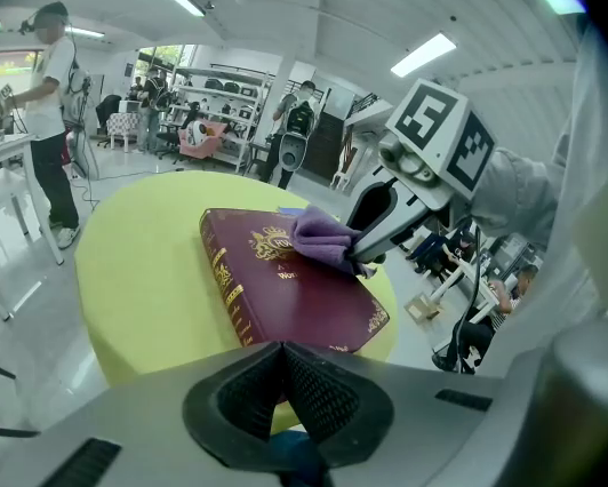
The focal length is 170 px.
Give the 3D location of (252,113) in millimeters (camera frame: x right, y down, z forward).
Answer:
(-969, -2670, 2980)

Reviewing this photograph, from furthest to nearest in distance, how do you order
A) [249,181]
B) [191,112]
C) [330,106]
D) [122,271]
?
[330,106] → [191,112] → [249,181] → [122,271]

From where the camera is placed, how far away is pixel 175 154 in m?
2.709

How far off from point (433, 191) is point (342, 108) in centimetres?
563.1

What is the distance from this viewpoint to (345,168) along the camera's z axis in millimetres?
5070

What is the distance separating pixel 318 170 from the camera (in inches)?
197.27

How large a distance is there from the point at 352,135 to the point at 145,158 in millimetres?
5309

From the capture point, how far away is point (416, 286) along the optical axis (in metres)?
2.652

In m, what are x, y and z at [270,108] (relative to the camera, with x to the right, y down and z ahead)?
(-0.636, -2.956, 3.195)

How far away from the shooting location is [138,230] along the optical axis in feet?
0.567

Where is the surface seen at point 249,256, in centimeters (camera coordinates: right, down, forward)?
(-5.5, 1.3, 16.9)

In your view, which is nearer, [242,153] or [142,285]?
[142,285]

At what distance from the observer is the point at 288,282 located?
16.3cm

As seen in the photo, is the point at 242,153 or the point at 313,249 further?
the point at 242,153

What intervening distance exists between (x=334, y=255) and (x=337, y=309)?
55 millimetres

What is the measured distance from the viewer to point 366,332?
155 mm

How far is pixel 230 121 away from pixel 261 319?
434.2 centimetres

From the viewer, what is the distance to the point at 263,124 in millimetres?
3317

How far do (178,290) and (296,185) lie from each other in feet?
13.526

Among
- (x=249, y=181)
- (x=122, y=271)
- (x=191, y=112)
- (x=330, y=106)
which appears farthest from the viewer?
(x=330, y=106)

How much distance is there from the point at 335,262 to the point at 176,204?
28.8cm

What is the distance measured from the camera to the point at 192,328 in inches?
4.75

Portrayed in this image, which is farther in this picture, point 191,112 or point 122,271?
point 191,112
